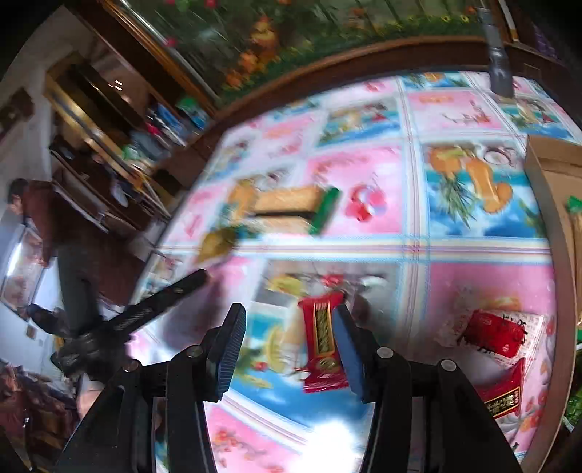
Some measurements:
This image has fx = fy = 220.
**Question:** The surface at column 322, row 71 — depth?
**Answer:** 81.3 centimetres

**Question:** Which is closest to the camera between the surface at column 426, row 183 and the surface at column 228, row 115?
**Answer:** the surface at column 426, row 183

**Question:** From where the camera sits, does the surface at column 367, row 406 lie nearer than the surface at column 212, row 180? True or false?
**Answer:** true

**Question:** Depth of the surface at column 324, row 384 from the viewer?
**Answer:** 12.7 centimetres

